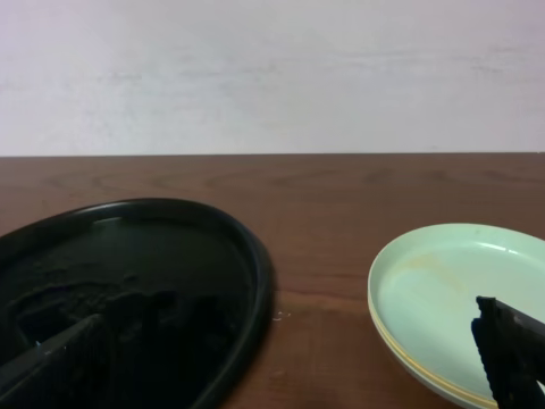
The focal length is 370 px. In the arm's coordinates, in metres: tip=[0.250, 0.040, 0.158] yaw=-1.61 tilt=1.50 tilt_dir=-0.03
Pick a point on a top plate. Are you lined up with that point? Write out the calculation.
Top plate: at (450, 263)
Going straight down, the gripper lands: below the picture
Error right in the picture ~ 0.146 m
Error up in the picture ~ 0.217 m
Picture right, in the arm's axes = (cos(yaw), sin(yaw)) = (cos(-1.61), sin(-1.61)) = (-0.039, -0.999)
Picture up, in the arm's axes = (-sin(yaw), cos(yaw)) = (0.999, -0.039)
Move = error right * picture right + error up * picture up = 0.146 * (-0.039, -0.999) + 0.217 * (0.999, -0.039) = (0.211, -0.154) m
Goal = tip + move = (0.250, 0.040) + (0.211, -0.154) = (0.461, -0.114) m
Distance to move = sqrt(0.211**2 + (-0.154)**2) = 0.261 m
Lined up (within 0.02 m)? 0.261 >= 0.02, so no
